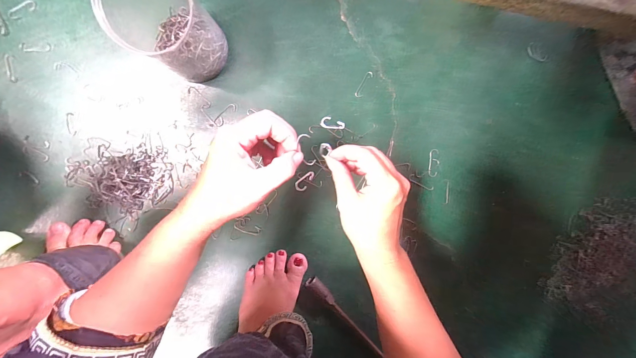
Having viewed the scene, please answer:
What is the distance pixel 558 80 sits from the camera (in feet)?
1.404

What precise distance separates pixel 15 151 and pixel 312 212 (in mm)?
477

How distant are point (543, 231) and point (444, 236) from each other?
166 mm

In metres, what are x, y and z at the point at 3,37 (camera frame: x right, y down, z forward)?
(-0.481, -0.216, 0.426)

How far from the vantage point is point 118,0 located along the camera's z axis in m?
0.398

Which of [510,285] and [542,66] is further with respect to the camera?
[510,285]

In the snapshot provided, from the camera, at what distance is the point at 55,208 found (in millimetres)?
445

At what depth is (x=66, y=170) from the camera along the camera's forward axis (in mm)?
439

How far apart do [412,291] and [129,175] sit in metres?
0.431

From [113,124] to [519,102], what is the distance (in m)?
0.642

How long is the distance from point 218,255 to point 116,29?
14.66 inches

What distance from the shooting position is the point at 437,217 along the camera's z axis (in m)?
0.458

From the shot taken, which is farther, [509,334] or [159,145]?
[509,334]

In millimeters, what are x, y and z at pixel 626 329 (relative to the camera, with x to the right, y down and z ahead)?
(569, 277, 515)

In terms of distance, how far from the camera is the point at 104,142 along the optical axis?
0.441 metres

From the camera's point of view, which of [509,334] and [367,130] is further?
[509,334]

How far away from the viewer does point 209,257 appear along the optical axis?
0.456 m

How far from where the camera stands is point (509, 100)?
1.436 feet

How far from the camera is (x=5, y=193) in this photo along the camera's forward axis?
44.5 cm

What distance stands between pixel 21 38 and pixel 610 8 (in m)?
0.754

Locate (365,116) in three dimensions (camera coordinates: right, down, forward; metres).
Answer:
(0.075, -0.098, 0.435)
